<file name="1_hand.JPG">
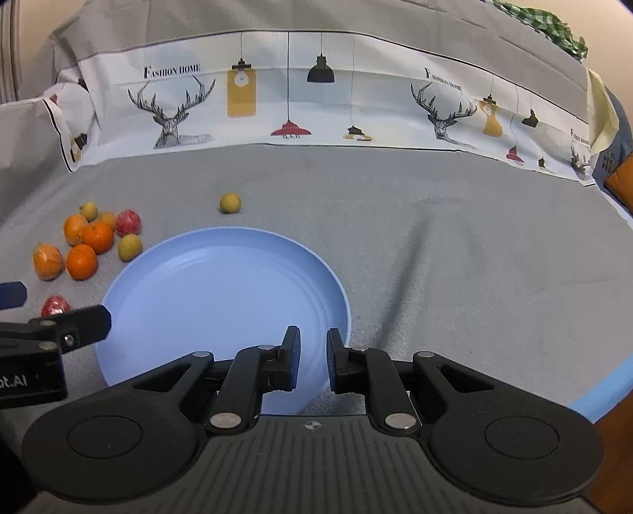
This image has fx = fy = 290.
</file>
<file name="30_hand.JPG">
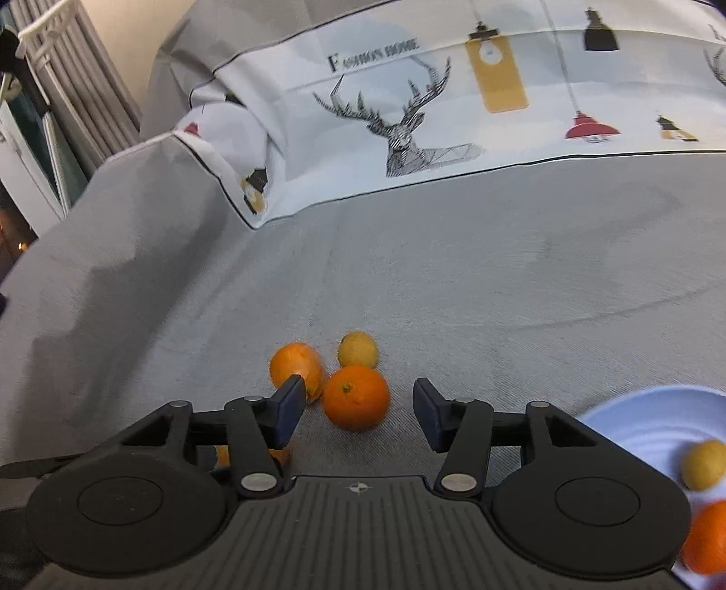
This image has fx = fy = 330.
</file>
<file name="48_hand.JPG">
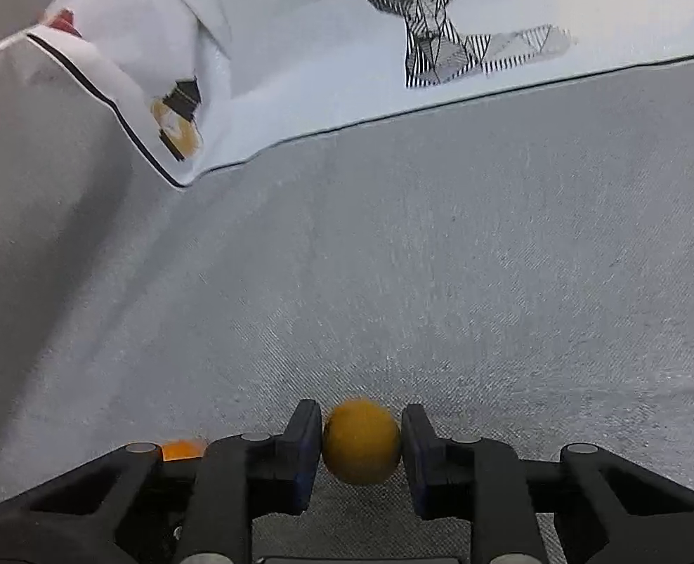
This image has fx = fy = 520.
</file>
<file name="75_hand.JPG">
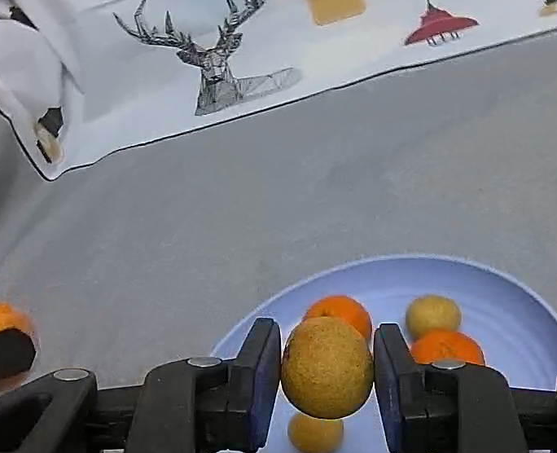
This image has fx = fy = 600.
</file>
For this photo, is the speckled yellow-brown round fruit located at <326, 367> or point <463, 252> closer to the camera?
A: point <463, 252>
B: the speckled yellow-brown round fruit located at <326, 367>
B
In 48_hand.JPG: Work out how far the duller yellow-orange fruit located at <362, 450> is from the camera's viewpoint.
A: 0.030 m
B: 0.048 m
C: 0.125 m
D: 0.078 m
C
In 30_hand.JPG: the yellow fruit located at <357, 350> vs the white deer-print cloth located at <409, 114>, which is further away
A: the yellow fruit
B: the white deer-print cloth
B
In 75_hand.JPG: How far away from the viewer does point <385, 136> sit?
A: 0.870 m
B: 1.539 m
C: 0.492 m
C
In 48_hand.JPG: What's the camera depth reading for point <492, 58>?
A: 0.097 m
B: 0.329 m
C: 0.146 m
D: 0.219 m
B
